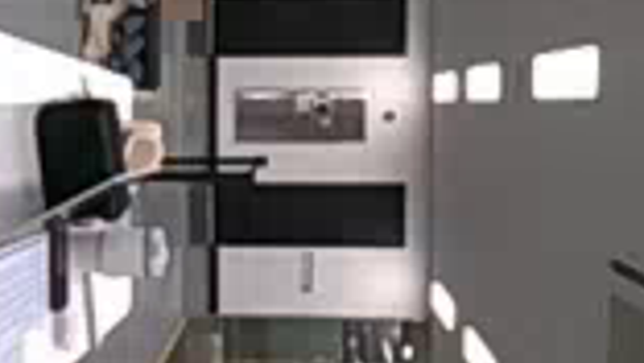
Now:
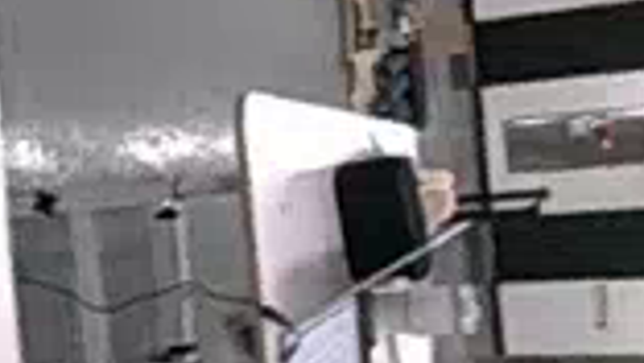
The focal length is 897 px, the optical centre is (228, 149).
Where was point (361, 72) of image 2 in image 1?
[96, 26]
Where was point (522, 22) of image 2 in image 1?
out of view
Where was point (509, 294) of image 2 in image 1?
[227, 257]
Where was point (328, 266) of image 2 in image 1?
[24, 199]
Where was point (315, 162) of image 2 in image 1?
[20, 98]
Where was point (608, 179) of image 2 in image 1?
[323, 154]
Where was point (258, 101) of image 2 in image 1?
out of view
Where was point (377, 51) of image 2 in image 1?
[115, 7]
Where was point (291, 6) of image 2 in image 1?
out of view
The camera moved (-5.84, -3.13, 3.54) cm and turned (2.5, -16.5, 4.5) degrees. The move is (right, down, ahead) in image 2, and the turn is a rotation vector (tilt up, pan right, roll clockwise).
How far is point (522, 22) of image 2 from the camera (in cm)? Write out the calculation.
Same point in image 1: out of view, so can't triangulate
Depth by eye ≈ 904.0 cm
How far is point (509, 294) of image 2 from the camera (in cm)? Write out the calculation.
Same point in image 1: (227, 257)
Lens distortion: small
With the camera's turn undone = (227, 257) rotated by (-2.5, 16.5, -4.5) degrees = (504, 292)
Parallax in x = 504 − 509 = -5 px, too small to triangulate
Depth by eye ≈ 937.1 cm
